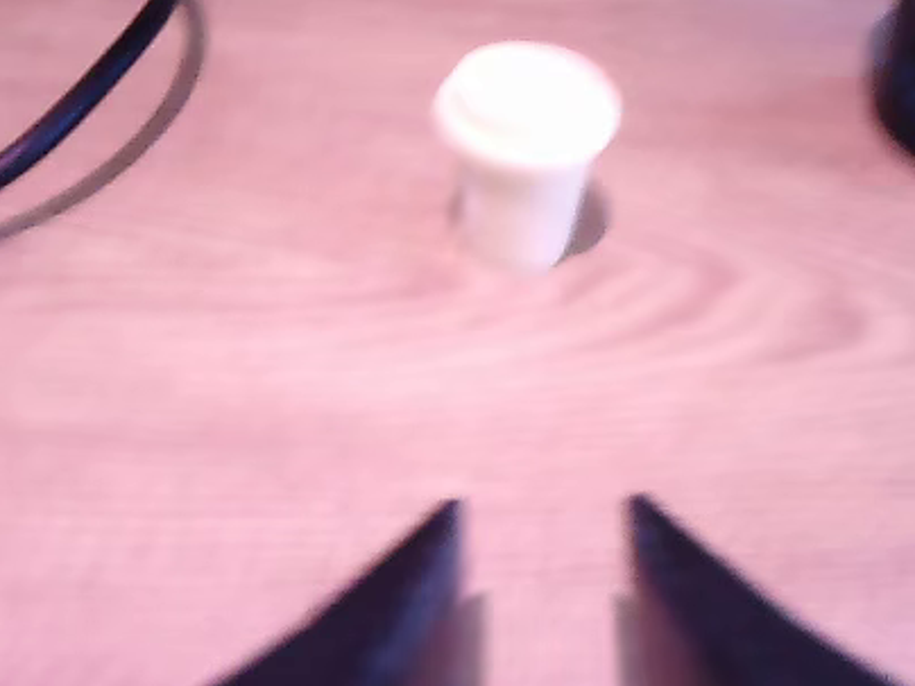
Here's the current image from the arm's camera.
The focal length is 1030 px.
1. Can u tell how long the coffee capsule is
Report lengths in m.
0.049 m or so.
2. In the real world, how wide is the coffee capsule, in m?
Approximately 0.032 m.
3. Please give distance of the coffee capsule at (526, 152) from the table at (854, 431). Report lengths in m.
Just about 0.086 m.
